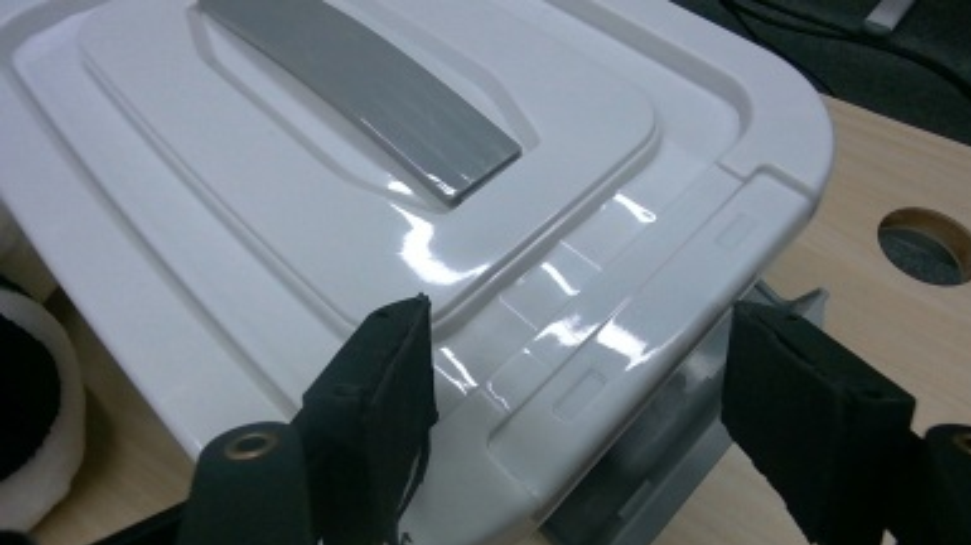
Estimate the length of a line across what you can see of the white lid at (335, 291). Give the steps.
Actual size ~ 16.6 cm
Endpoints: (69, 291), (740, 291)
Size in the image = 740 - 69 = 671 px
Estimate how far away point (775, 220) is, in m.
0.146
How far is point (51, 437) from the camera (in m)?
0.200
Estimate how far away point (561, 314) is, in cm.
12.8
